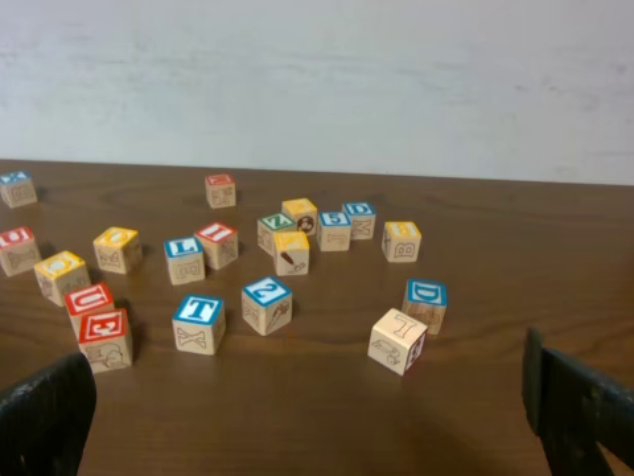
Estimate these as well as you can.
How far does the camera sit from the spot at pixel [592, 329]?
a) 372mm
b) 245mm
a
What's the z-distance of the spot at pixel [355, 390] from the camera?
a) 181mm
b) 300mm
c) 109mm
d) 498mm
b
Work out which of the spot at pixel [633, 76] and the spot at pixel [415, 300] is closer to the camera.
a) the spot at pixel [415, 300]
b) the spot at pixel [633, 76]
a
How far is the spot at pixel [348, 384] from me, looking through this camera?
a) 138mm
b) 304mm
b
Any idea how far the spot at pixel [633, 76] is from the spot at pixel [262, 31]?
a) 914mm
b) 495mm
c) 1685mm
b
Say the depth of the spot at pixel [407, 443].
a) 268mm
b) 183mm
c) 124mm
d) 394mm
a
How far is the spot at pixel [262, 31] from where the picture was taken?
a) 769mm
b) 363mm
c) 528mm
c
